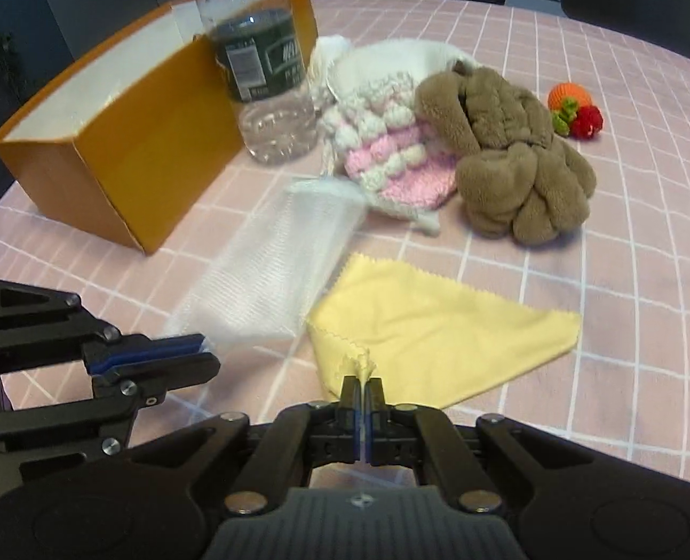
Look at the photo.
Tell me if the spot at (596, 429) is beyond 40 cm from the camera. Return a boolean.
False

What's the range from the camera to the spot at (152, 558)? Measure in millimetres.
40 mm.

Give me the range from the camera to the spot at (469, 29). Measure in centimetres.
45.0 cm.

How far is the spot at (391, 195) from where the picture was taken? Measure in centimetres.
24.4 cm.

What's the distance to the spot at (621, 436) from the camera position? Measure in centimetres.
15.9 cm.

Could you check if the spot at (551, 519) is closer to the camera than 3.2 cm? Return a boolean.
False

